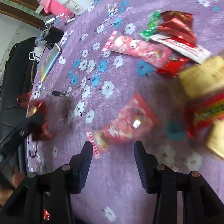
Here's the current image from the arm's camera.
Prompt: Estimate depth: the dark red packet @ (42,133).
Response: It's about 6.0 in away.

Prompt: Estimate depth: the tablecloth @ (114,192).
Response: It's about 5.5 in away.

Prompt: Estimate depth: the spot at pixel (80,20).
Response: It's about 10.6 in away.

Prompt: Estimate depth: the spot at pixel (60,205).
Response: It's about 1.7 in away.

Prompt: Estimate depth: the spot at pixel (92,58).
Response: It's about 8.1 in away.

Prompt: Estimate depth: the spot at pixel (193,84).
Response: It's about 4.0 in away.

